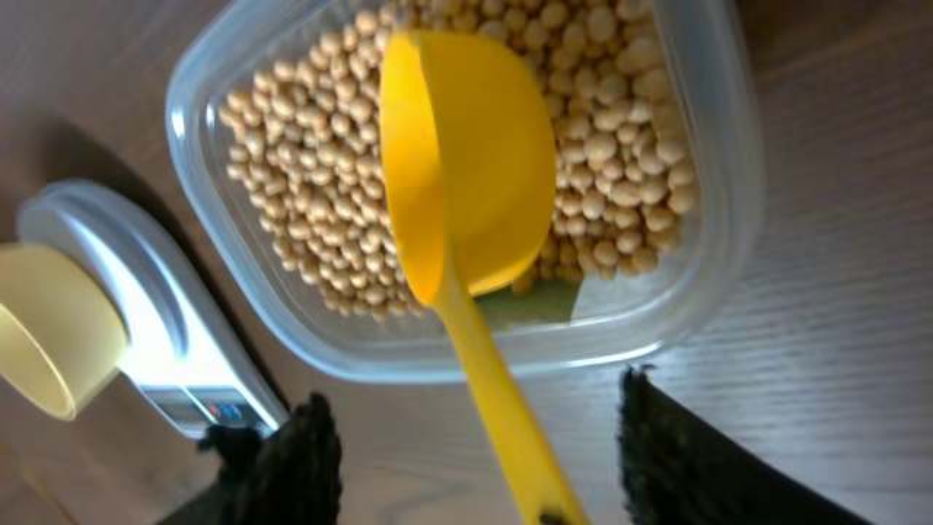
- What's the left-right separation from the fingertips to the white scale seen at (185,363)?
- 0.195 m left
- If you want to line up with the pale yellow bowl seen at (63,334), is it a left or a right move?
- left
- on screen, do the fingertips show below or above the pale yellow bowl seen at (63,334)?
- below
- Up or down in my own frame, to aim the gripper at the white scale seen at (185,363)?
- down
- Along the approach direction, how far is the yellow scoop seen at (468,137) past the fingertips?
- about 0.033 m
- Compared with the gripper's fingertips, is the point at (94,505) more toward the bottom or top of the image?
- bottom
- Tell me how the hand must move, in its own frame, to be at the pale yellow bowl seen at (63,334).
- 0.228 m left / 0.078 m down / 0.152 m forward
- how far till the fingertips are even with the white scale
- about 0.197 m
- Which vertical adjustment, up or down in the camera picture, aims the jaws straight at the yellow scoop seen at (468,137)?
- up
